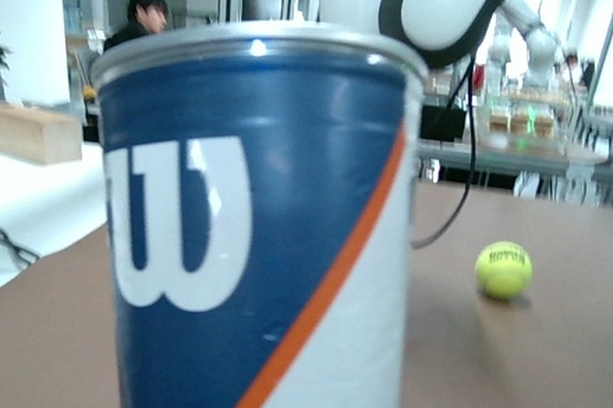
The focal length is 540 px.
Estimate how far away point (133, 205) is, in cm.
9.9
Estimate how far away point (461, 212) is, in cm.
105.4
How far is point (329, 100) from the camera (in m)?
0.091
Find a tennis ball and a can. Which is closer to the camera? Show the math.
Tennis ball: pixel (503, 262), depth ≈ 67.0 cm
Can: pixel (258, 139), depth ≈ 9.0 cm
Compare the depths: 9.0 < 67.0
Closer: can
